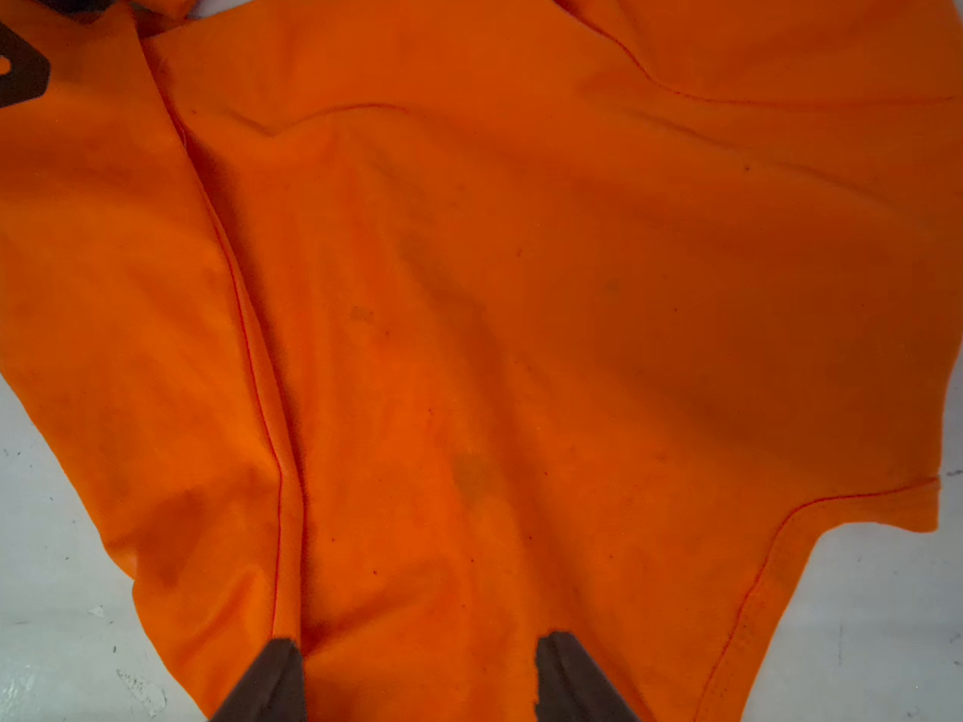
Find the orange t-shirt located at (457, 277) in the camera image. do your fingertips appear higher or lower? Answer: lower
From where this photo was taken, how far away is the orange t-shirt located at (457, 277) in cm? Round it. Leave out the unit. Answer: 23
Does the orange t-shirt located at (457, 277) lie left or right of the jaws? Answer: right
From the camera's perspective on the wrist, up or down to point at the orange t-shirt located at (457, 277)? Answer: up
